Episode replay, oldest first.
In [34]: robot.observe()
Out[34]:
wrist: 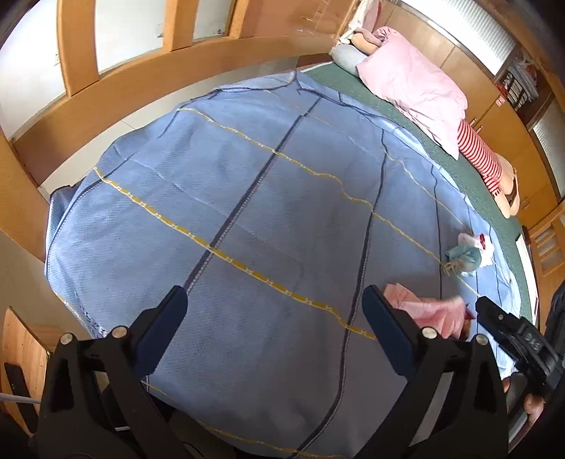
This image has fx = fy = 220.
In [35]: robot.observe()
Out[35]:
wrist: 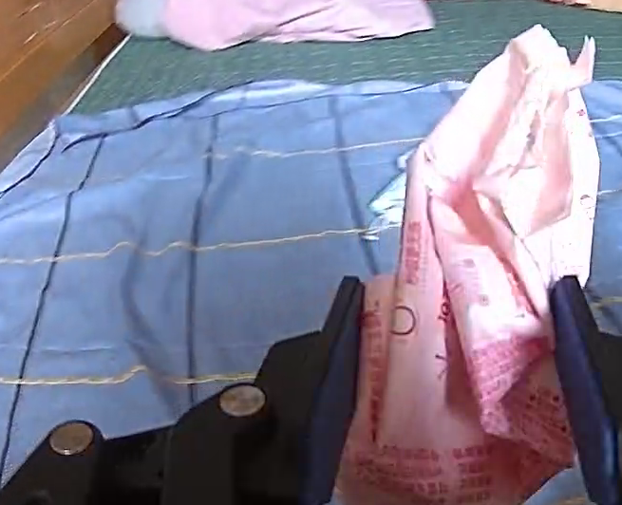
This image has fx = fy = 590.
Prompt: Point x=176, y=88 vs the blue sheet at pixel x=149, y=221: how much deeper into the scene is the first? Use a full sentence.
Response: Point x=176, y=88 is farther from the camera than the blue sheet at pixel x=149, y=221 by 28.3 cm.

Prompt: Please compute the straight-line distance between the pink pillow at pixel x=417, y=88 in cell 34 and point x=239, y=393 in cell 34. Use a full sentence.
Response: Point x=239, y=393 in cell 34 lies at a distance from the pink pillow at pixel x=417, y=88 in cell 34 of about 90.5 cm.

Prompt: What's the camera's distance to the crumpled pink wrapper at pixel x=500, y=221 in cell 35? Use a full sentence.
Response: Seen from the camera, the crumpled pink wrapper at pixel x=500, y=221 in cell 35 lies at a depth of 11.6 cm.

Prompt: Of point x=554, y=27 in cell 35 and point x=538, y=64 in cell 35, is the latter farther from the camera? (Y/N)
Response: N

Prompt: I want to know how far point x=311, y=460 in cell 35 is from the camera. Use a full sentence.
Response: The range from the camera to point x=311, y=460 in cell 35 is 7.8 cm.

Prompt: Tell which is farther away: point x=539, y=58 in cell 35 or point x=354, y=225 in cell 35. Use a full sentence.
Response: Between point x=539, y=58 in cell 35 and point x=354, y=225 in cell 35, the one lying at greater depth is point x=354, y=225 in cell 35.

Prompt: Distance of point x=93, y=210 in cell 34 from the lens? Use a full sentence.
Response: The z-distance from the camera to point x=93, y=210 in cell 34 is 16.7 cm.

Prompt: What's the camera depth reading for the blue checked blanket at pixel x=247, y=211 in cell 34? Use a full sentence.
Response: The z-distance from the camera to the blue checked blanket at pixel x=247, y=211 in cell 34 is 22.0 cm.

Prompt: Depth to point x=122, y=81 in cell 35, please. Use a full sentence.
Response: The distance between the lens and point x=122, y=81 in cell 35 is 92.1 cm.

